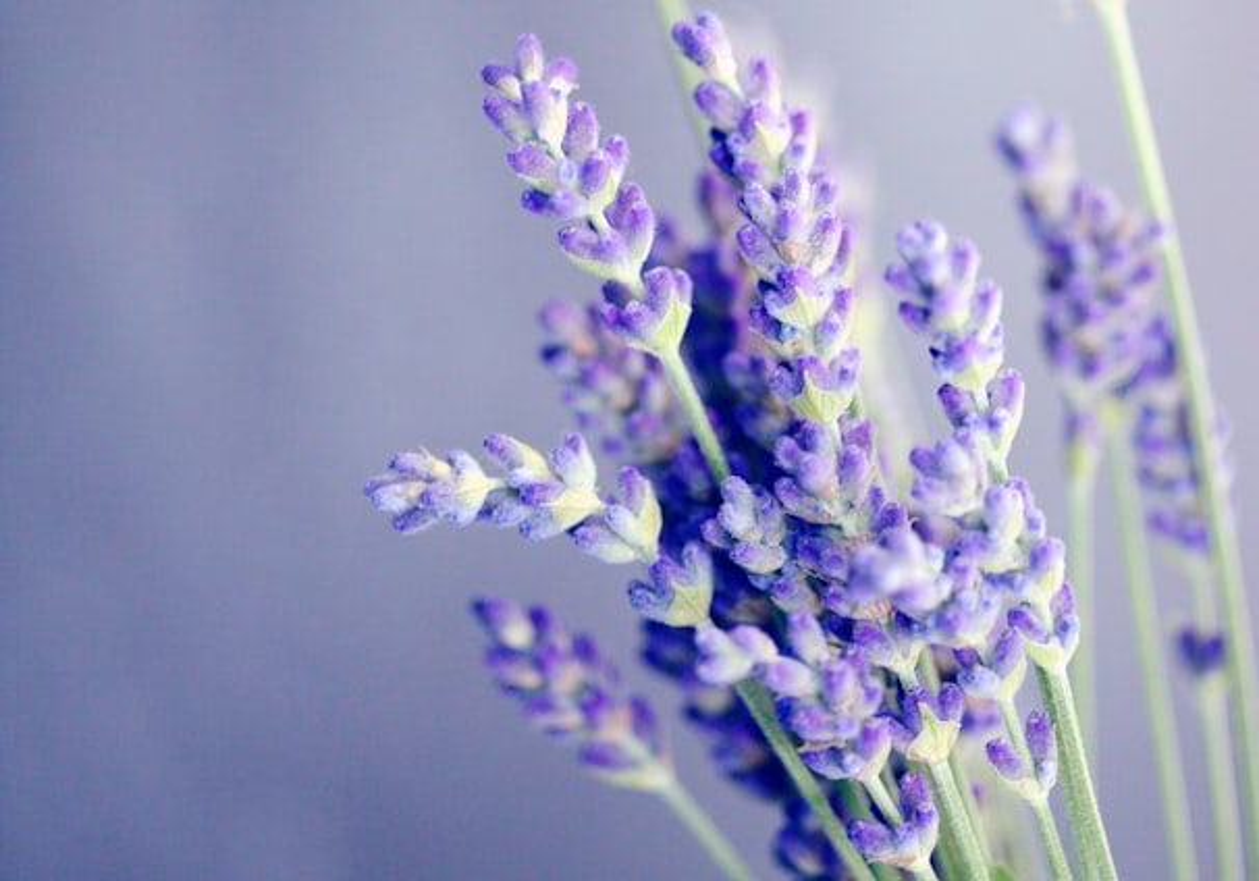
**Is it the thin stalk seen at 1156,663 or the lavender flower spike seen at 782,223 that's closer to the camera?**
the lavender flower spike

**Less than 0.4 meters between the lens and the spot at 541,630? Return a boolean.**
true

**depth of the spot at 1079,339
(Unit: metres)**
0.248 meters

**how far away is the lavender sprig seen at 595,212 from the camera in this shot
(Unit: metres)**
0.205 meters

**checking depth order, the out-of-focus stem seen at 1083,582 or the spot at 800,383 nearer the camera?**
the spot at 800,383

